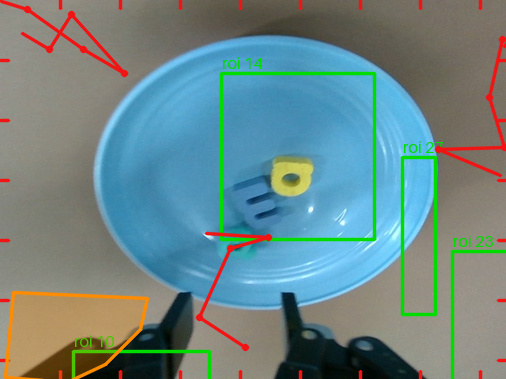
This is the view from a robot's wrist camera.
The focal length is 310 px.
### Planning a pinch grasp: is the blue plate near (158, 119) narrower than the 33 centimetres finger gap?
Yes.

